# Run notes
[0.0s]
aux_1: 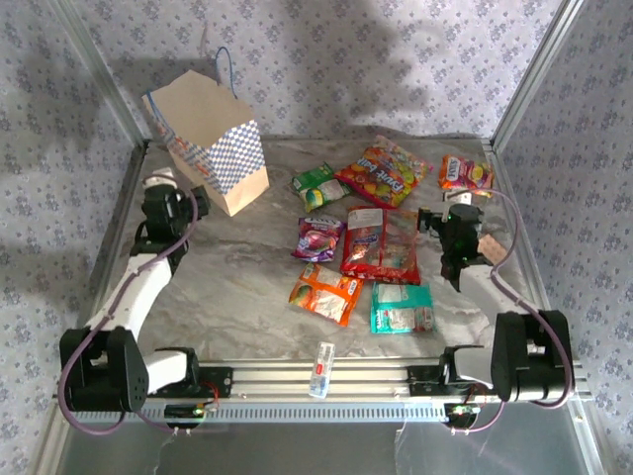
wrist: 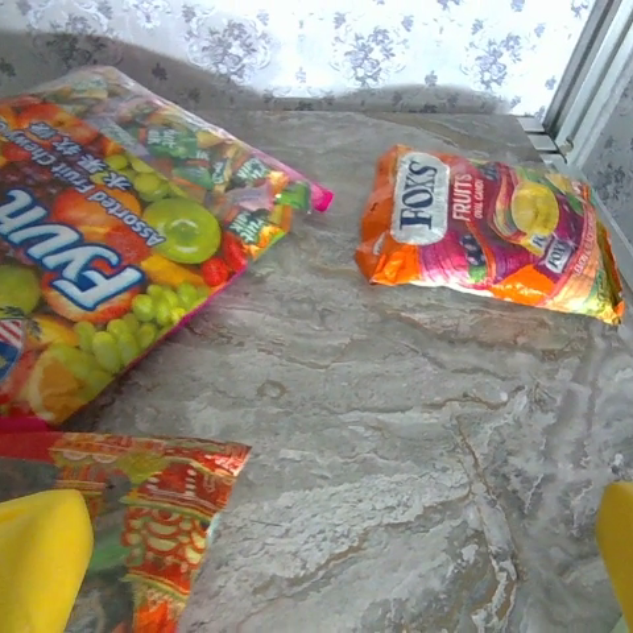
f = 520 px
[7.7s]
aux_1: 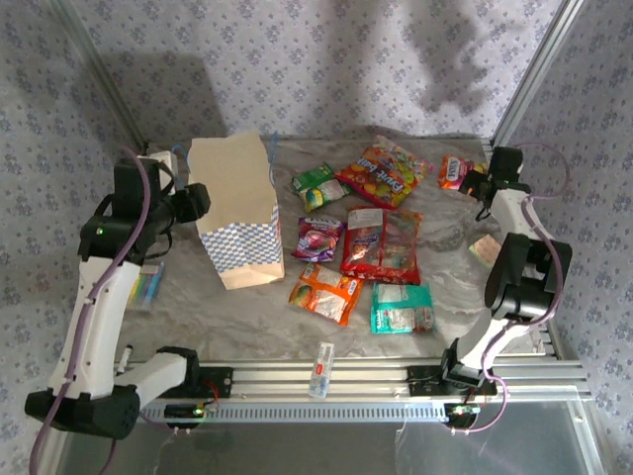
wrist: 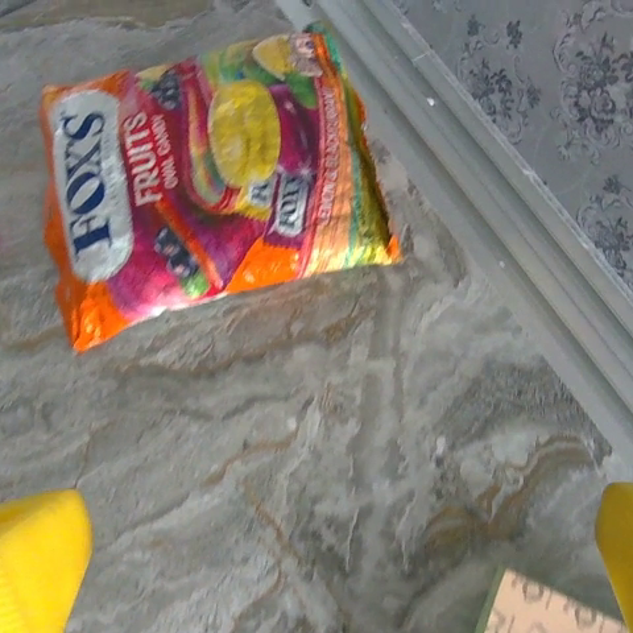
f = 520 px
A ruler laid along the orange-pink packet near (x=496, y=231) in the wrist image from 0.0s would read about 15.9 cm.
